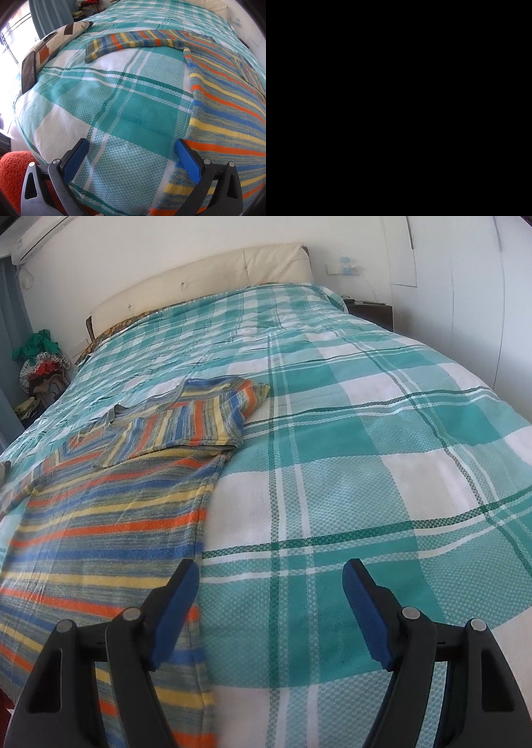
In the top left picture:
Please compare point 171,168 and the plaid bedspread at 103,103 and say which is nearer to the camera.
It looks like point 171,168 is nearer.
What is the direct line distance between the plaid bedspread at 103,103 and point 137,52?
Around 125 mm.
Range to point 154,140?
Roughly 96 mm from the viewpoint.
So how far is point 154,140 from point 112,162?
About 45 mm.
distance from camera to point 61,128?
Its depth is about 100 mm.
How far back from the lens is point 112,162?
That's 84 mm.
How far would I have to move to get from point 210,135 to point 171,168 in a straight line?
About 64 mm, straight-line.
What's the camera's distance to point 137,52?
I'd say 176 mm.
